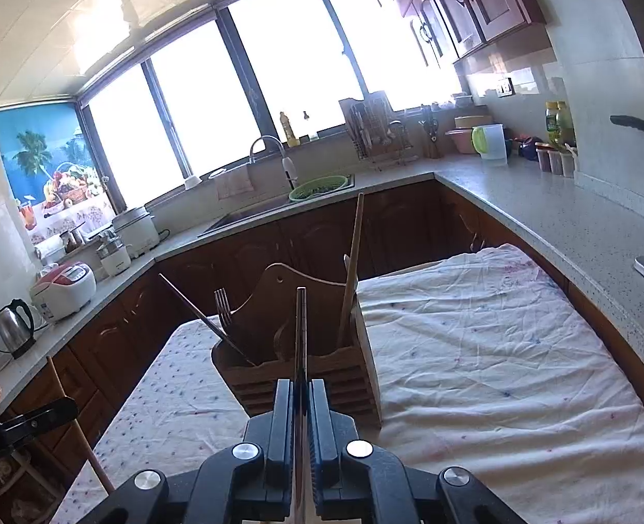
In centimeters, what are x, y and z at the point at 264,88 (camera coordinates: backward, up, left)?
(-181.3, 113.0, 33.9)

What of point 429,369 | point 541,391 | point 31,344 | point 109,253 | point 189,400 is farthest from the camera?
point 109,253

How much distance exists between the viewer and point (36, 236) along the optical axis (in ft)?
4.361

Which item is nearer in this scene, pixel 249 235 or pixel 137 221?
pixel 249 235

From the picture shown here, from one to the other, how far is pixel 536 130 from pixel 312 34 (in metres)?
1.409

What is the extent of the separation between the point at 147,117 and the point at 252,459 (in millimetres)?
2489

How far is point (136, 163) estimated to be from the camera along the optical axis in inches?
80.50

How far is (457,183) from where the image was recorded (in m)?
0.938

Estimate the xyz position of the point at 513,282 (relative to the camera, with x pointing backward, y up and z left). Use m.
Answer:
(-0.468, -0.023, -0.323)

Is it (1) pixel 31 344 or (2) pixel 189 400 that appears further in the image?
(1) pixel 31 344

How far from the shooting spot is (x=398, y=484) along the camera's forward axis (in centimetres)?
6.0

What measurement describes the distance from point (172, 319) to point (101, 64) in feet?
6.701

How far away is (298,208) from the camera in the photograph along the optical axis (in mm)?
1343

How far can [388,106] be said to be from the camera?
152.0 centimetres

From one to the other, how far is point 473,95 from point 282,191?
1.351 metres

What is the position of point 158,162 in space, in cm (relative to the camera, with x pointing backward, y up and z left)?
(-203.7, 76.9, 116.9)

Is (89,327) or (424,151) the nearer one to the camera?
(89,327)

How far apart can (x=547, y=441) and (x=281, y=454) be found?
289 millimetres

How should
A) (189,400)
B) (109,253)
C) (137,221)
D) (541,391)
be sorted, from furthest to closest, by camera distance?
(137,221) > (109,253) > (189,400) > (541,391)

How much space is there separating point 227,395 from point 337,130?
5.544 ft

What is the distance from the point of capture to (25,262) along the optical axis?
44.70 inches

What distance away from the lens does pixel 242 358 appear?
308 mm

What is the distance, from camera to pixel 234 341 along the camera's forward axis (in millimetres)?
315
